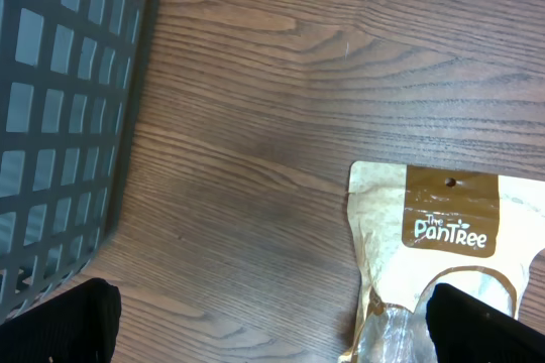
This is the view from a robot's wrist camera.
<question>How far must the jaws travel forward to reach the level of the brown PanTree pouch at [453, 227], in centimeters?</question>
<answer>14</answer>
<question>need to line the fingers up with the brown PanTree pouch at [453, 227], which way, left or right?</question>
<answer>right</answer>
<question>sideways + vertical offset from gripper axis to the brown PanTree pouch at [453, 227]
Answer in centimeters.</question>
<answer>14 to the right, 7 down</answer>
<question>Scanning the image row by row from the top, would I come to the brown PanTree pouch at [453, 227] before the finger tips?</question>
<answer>yes</answer>
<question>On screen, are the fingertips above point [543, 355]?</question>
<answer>yes</answer>
